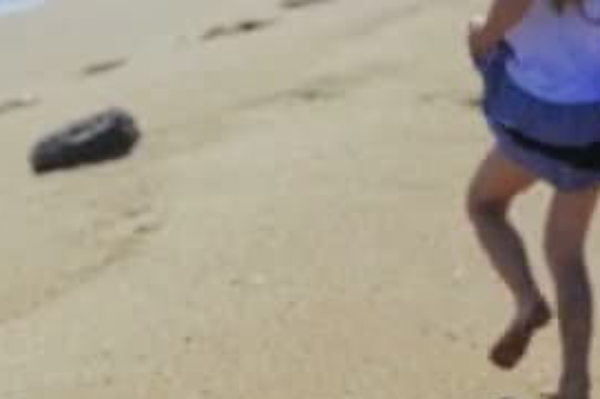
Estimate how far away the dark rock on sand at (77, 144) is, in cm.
730.5
